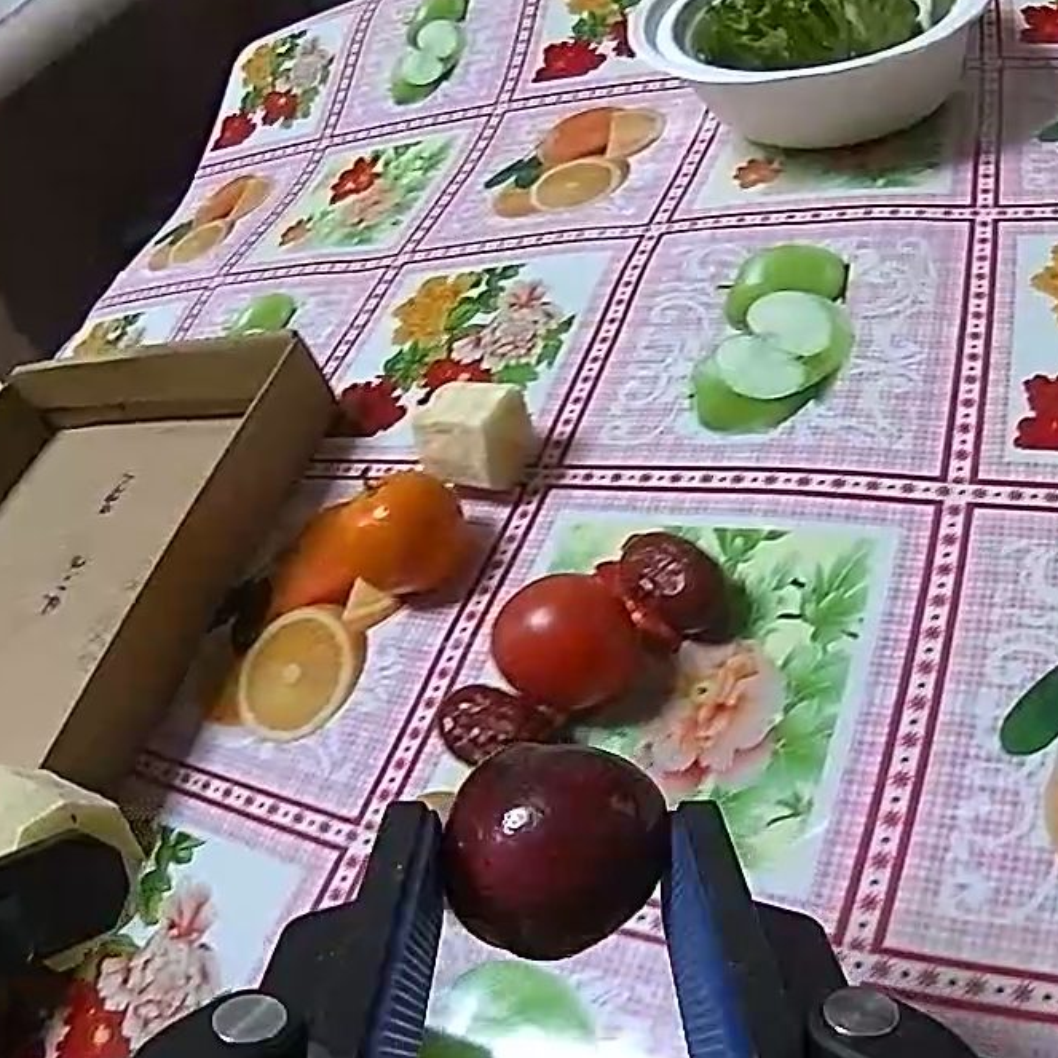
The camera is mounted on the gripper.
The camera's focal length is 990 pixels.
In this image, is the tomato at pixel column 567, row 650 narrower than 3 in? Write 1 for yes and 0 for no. 1
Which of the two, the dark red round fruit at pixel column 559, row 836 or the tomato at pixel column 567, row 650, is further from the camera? The tomato.
